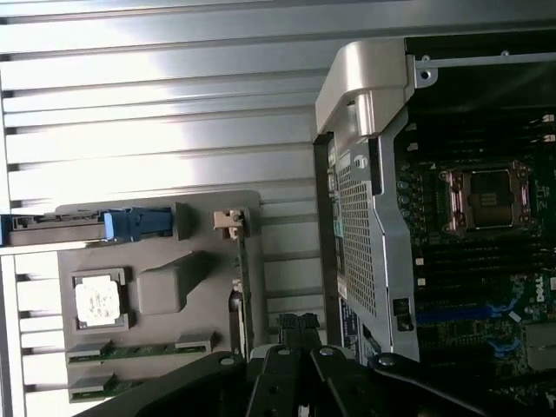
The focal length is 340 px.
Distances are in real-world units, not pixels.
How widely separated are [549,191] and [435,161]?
129mm

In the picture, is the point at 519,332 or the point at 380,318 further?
the point at 519,332

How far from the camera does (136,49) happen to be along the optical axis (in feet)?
1.207

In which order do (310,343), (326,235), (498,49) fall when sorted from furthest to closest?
1. (326,235)
2. (498,49)
3. (310,343)

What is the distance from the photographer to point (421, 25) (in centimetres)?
36.7

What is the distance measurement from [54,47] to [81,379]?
35.6cm

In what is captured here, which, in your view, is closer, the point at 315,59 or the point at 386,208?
the point at 386,208

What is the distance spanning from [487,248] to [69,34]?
504mm

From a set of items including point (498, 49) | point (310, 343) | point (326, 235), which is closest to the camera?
point (310, 343)

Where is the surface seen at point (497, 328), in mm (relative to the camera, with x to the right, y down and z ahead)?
(234, 123, 359)

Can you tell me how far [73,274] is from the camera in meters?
0.347

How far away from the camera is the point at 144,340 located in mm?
358

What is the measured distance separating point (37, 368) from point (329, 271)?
33.0cm

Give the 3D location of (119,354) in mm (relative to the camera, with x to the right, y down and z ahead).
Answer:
(-159, 143, 342)

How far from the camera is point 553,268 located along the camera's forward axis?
35.3 centimetres

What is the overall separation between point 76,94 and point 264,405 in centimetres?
40.1

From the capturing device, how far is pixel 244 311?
0.947 feet

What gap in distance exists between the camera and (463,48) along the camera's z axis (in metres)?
0.207

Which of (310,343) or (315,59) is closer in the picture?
(310,343)

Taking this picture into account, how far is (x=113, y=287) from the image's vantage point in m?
0.345

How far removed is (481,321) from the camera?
0.359 metres

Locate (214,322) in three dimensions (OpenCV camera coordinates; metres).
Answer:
(-0.066, 0.115, 0.359)

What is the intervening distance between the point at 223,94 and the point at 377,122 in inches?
8.43
